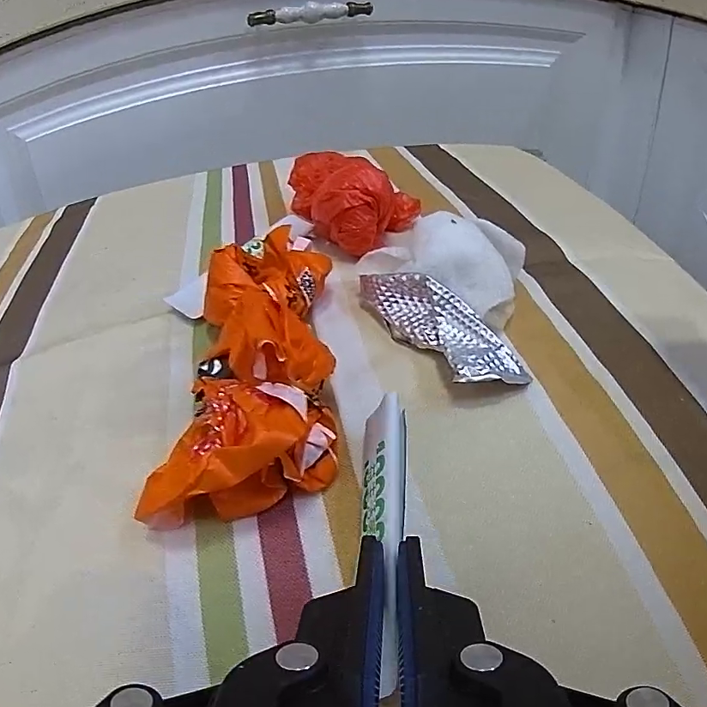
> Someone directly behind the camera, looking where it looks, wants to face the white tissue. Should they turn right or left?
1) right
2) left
1)
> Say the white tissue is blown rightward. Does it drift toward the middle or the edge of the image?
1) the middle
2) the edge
2)
